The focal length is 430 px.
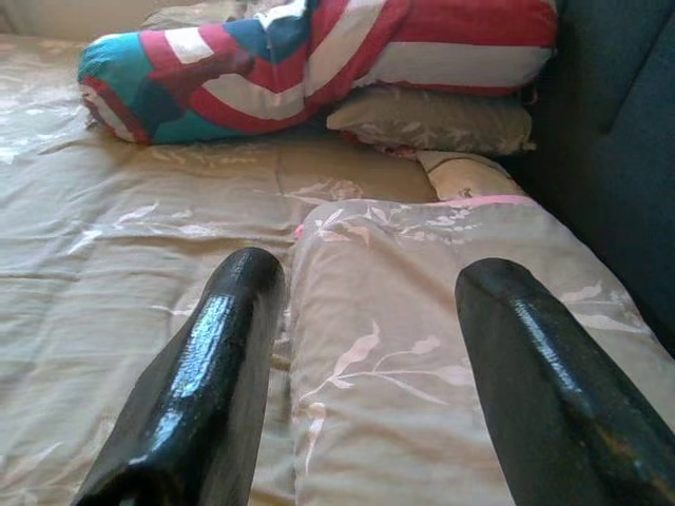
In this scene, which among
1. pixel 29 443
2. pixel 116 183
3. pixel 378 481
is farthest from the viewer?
pixel 116 183

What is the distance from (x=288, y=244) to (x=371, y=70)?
0.36 meters

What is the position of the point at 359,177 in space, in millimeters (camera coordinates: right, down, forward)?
(33, -149, 829)

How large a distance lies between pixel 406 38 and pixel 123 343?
0.64m

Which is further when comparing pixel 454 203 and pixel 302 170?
pixel 302 170

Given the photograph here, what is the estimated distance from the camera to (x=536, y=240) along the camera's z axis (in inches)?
20.79

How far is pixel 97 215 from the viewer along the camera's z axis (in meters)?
0.66

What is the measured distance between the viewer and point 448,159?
83.5 cm

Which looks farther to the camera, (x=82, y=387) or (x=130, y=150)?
(x=130, y=150)

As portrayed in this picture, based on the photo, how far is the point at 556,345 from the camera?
68 mm

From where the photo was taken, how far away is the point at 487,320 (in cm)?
8.9

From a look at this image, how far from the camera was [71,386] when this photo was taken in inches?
17.45

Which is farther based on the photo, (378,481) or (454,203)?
(454,203)

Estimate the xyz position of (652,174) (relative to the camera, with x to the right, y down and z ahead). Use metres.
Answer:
(0.448, -0.115, 0.605)

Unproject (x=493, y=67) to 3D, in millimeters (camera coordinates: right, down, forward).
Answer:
(275, -339, 764)

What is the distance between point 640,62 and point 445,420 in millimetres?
625

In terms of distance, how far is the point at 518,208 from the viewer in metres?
0.59

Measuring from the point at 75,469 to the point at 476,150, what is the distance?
0.84 meters

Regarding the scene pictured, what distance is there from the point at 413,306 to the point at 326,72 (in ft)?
1.68

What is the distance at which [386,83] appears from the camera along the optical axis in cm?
79.3

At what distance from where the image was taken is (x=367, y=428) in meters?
0.34

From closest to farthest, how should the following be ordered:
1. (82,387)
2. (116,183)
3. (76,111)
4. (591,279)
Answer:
(82,387), (591,279), (116,183), (76,111)

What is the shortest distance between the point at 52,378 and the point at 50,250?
0.23 meters
